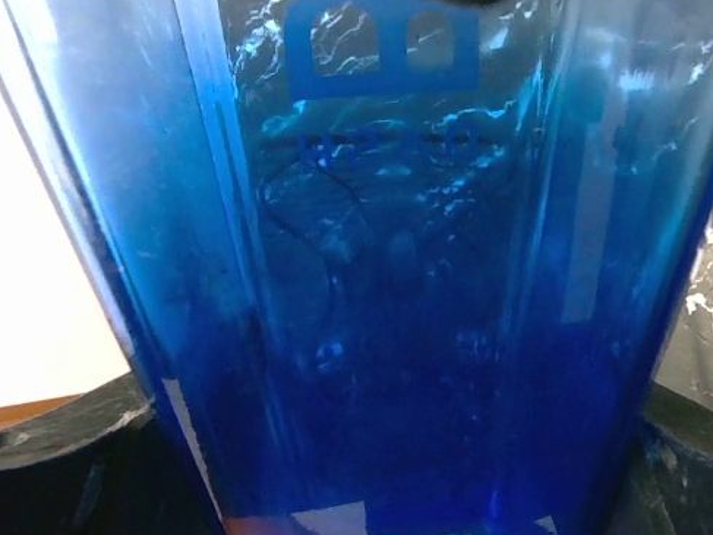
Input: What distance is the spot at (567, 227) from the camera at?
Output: about 6.9 cm
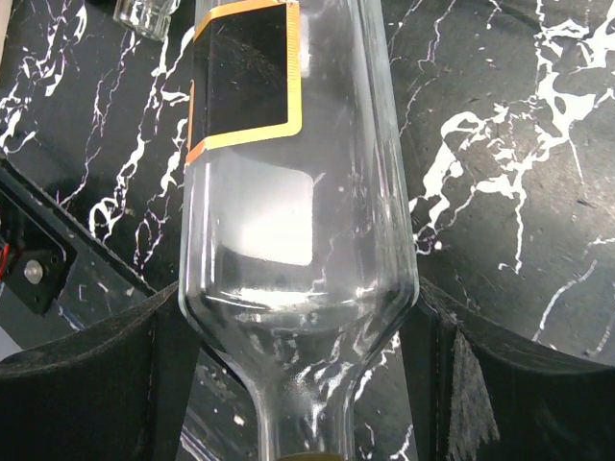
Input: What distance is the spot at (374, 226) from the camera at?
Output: about 11.2 cm
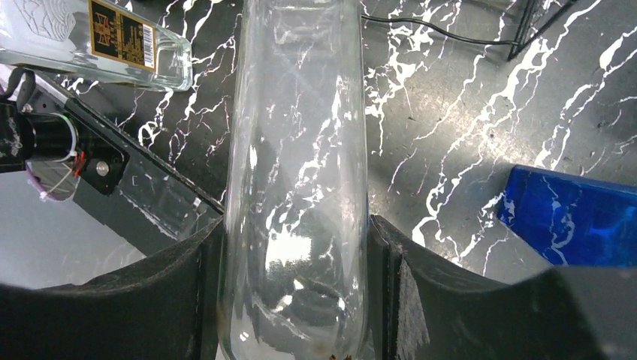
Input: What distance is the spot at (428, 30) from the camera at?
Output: about 31.6 cm
